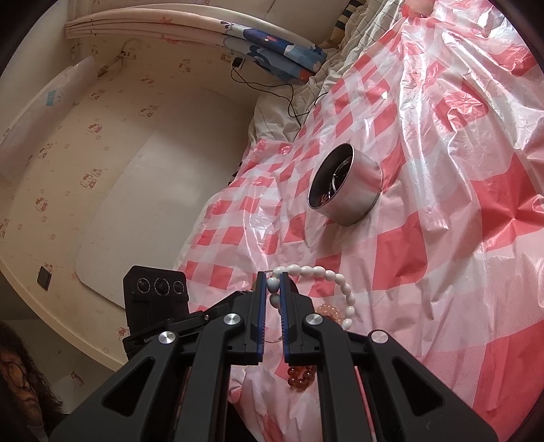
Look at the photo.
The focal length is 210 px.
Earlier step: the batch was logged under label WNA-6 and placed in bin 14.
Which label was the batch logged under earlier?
WNA-6

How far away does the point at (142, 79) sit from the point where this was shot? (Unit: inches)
~38.5in.

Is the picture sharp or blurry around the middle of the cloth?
Fairly sharp

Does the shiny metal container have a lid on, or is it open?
The metal container is open, with no lid on it.

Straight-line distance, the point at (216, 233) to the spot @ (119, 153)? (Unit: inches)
~30.9in.

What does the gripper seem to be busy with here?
Handling a string of pale beads

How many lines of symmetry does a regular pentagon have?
A regular pentagon has five lines of symmetry.

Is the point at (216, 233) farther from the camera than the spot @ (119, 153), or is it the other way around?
The spot @ (119, 153).

